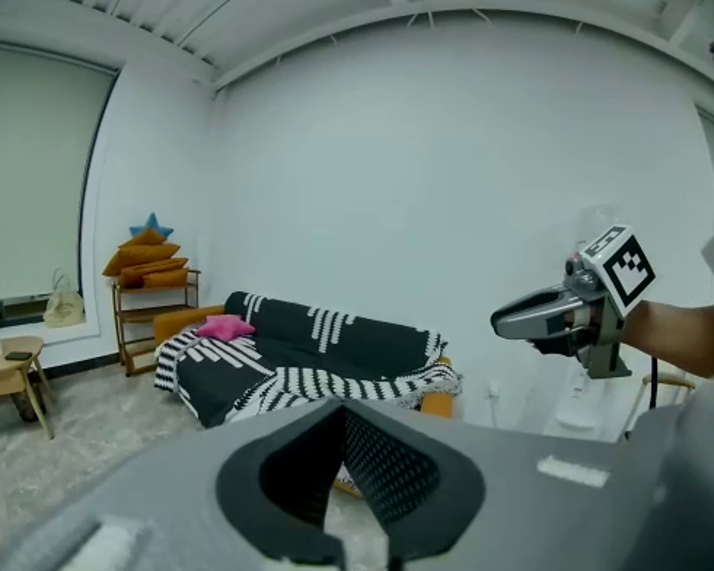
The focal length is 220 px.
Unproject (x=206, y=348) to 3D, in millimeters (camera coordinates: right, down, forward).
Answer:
(-841, 355, 1037)

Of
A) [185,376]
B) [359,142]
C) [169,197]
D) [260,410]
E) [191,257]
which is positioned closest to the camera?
[260,410]

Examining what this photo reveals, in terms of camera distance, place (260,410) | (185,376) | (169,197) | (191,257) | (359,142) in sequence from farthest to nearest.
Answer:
1. (191,257)
2. (169,197)
3. (359,142)
4. (185,376)
5. (260,410)

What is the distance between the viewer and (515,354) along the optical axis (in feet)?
3.149

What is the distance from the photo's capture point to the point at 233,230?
5.151ft

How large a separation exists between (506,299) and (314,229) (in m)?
1.120

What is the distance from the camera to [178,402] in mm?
988

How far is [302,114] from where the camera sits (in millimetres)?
1311

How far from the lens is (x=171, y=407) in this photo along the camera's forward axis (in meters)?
0.931

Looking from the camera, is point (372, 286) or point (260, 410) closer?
point (260, 410)

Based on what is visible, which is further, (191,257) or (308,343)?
(191,257)

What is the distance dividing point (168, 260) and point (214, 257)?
1.329 feet

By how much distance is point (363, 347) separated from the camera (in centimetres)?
113.1

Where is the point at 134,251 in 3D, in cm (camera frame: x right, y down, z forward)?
(-147.1, -25.0, 104.3)

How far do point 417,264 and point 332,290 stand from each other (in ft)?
1.649

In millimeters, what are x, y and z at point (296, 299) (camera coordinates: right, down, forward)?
(-391, 89, 1385)

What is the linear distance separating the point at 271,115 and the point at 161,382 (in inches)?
79.27

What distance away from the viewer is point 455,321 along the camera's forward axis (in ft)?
3.491

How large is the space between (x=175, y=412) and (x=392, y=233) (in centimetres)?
160.8

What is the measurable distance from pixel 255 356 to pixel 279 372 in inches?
10.59

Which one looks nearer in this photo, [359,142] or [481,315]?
[481,315]

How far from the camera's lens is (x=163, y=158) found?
50.23 inches

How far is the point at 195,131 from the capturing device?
58.49 inches
